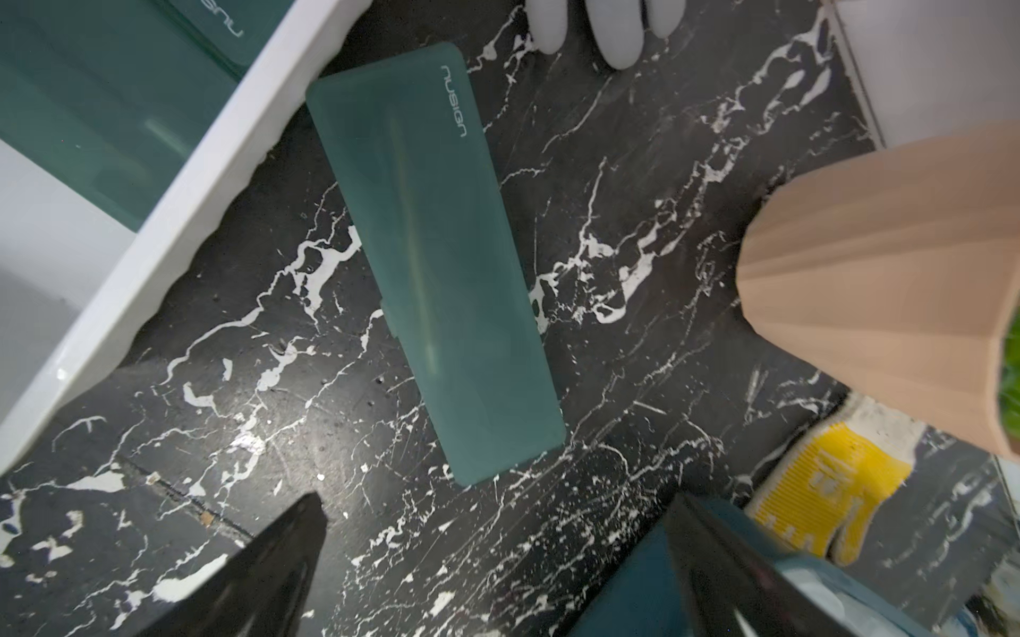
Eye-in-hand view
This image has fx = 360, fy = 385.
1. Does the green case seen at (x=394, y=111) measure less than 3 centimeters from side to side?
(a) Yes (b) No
b
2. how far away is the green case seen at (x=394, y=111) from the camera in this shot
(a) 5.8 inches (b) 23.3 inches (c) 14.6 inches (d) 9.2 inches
a
